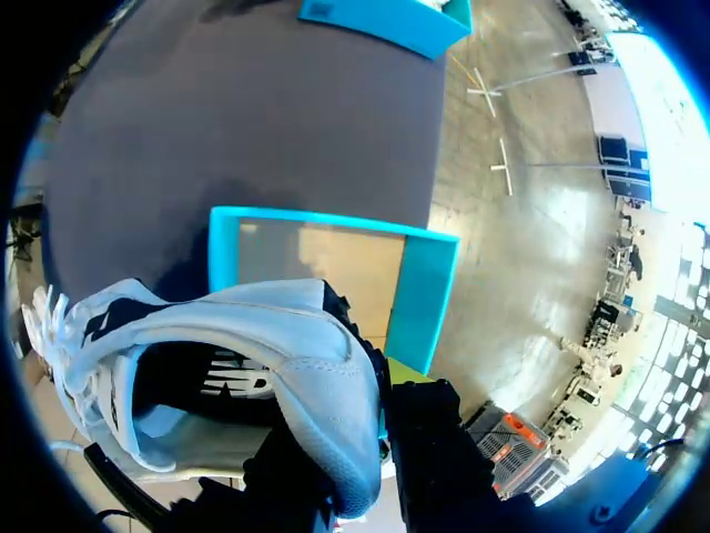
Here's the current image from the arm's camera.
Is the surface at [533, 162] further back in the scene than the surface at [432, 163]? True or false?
True.

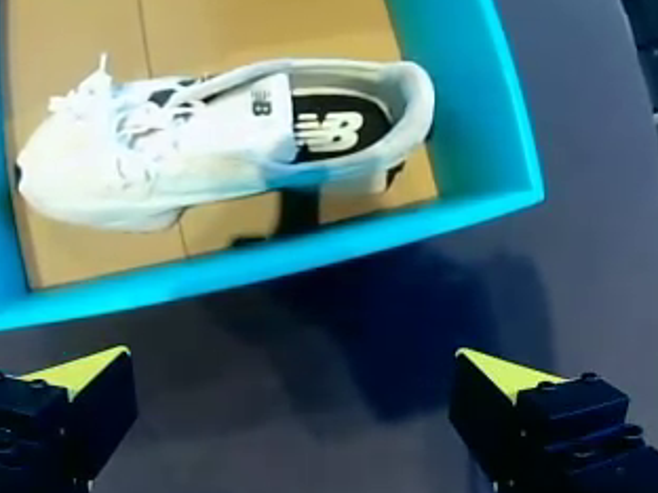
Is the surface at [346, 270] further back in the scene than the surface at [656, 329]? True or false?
False.

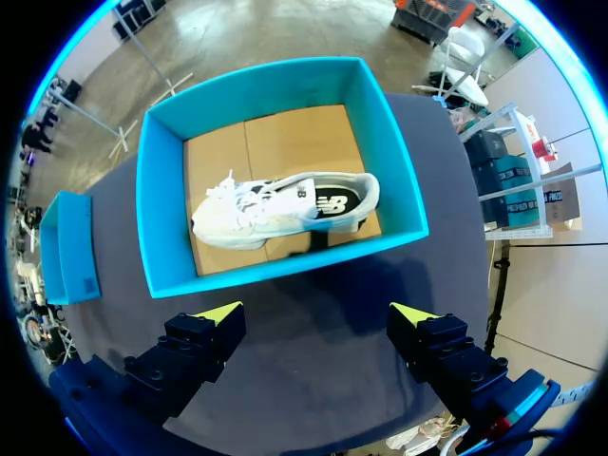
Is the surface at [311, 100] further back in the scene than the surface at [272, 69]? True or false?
True.

